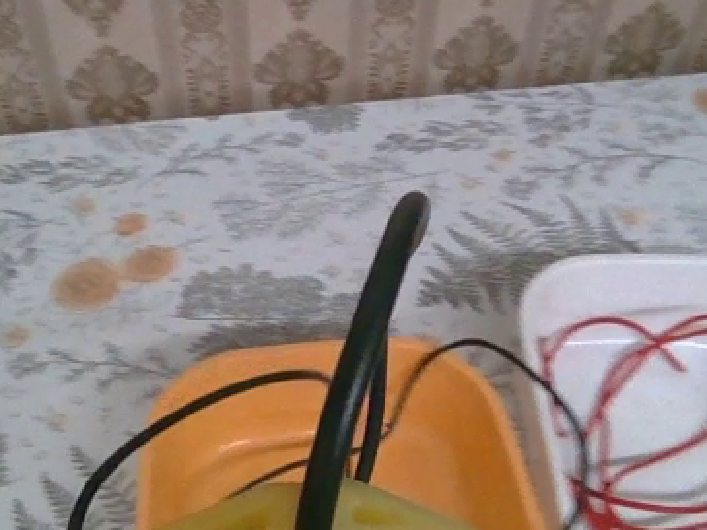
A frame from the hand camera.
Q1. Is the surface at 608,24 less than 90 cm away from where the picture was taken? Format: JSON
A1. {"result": true}

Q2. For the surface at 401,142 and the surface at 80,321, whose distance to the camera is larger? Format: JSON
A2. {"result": "surface at 401,142"}

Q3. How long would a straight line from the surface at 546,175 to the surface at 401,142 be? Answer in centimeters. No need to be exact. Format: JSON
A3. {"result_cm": 11}

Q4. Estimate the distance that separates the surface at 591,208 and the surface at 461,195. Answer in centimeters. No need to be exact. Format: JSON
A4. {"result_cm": 9}

